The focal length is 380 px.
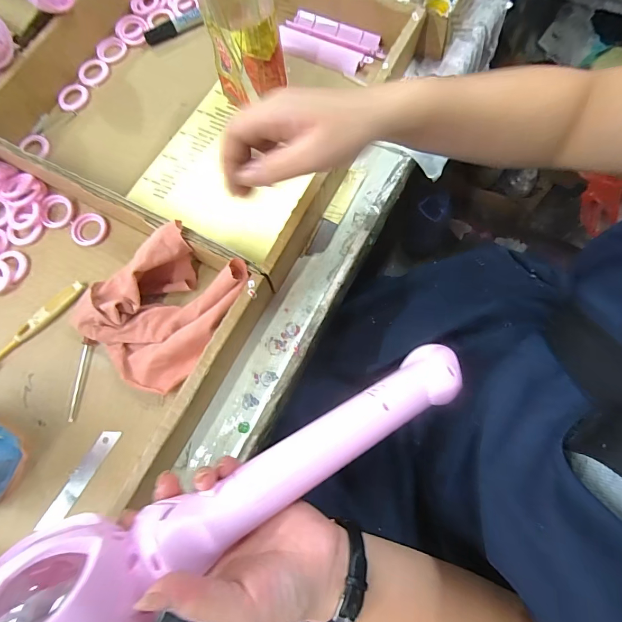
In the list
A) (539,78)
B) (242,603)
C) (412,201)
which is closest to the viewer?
(242,603)

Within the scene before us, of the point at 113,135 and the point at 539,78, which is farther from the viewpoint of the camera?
the point at 113,135

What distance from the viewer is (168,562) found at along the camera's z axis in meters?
0.20

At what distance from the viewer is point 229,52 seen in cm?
36.6

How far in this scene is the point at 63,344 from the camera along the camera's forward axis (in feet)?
1.23

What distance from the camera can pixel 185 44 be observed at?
1.530ft

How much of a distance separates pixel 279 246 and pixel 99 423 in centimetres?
23.7

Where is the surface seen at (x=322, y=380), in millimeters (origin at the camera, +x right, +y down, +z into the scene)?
(13, 81, 440)

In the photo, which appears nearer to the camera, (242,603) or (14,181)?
(242,603)

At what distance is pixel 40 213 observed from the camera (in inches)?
16.11

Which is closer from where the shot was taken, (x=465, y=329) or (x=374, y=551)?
(x=374, y=551)

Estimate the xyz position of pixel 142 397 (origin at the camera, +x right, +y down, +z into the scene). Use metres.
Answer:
(-0.160, 0.082, 0.357)

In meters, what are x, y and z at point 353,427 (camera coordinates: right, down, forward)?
(0.031, 0.085, 0.275)

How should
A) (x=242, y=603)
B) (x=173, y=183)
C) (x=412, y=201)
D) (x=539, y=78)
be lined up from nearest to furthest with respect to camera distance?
(x=242, y=603)
(x=539, y=78)
(x=173, y=183)
(x=412, y=201)

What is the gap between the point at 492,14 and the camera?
47.3 cm

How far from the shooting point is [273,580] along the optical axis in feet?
0.72

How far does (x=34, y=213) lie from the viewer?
1.341 ft

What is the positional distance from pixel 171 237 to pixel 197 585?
0.26m

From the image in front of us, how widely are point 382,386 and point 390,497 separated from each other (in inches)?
8.75

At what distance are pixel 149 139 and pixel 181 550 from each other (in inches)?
16.89

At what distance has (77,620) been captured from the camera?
0.565 ft

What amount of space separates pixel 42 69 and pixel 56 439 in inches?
16.29

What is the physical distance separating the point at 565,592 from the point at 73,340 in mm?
419
